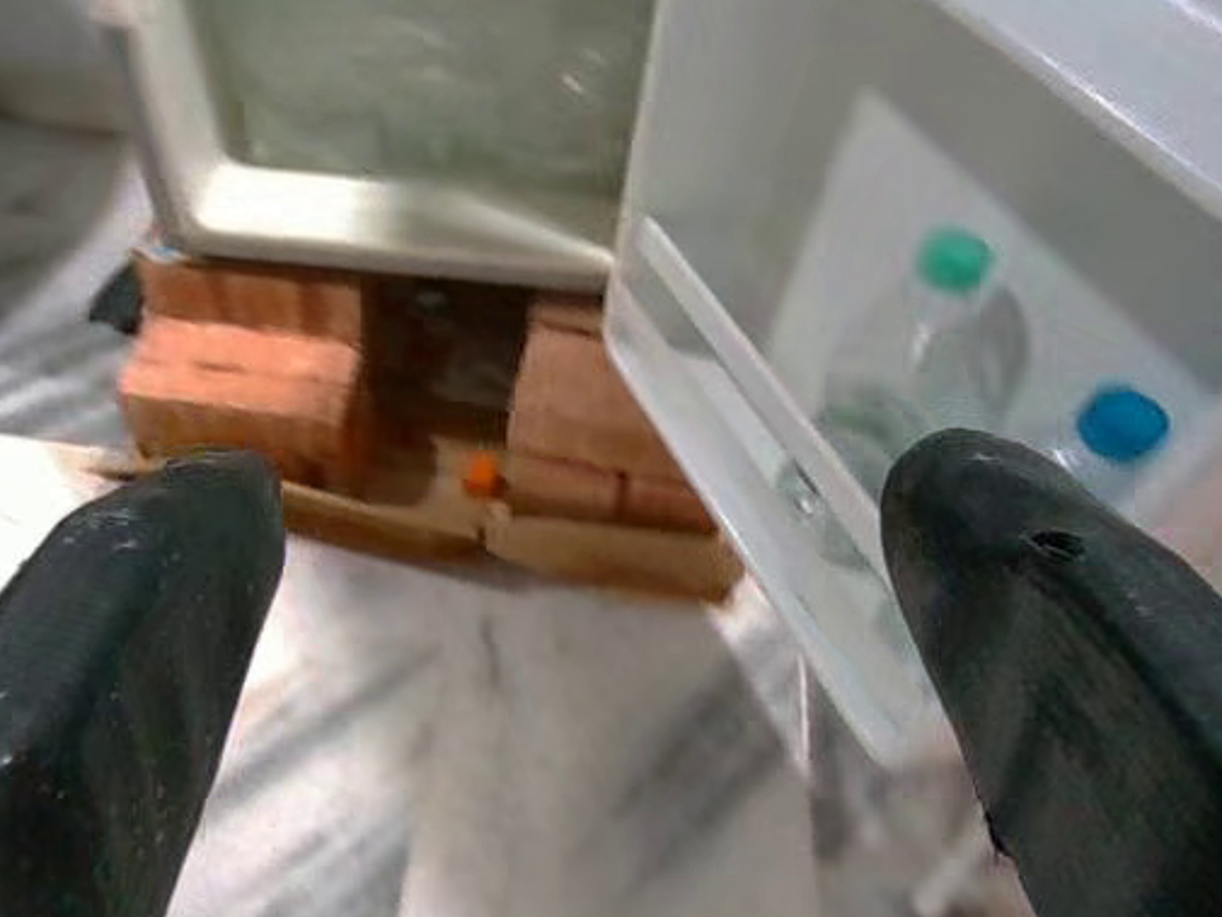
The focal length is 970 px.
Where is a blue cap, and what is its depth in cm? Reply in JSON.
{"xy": [1123, 419], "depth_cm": 35.4}
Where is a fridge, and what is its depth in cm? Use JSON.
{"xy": [395, 226], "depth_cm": 82.1}
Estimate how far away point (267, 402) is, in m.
0.842
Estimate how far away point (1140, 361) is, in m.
0.357
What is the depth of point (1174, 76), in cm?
30.4
